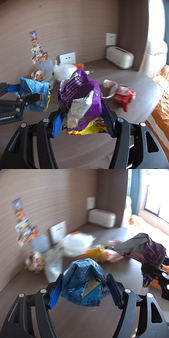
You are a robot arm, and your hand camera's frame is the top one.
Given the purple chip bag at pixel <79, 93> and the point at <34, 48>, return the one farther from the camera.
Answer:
The point at <34, 48>
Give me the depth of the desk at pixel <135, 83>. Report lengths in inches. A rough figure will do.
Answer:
Approx. 13 inches
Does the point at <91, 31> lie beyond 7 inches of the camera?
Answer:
Yes
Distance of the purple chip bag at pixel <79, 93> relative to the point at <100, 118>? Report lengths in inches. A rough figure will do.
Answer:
Approx. 2 inches
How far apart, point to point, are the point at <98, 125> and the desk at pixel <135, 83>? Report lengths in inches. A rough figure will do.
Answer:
Approx. 13 inches
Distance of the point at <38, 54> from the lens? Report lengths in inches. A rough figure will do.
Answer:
Approx. 13 inches
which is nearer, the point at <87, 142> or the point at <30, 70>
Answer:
The point at <87, 142>
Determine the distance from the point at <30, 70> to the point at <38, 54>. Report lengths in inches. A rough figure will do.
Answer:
Approx. 4 inches
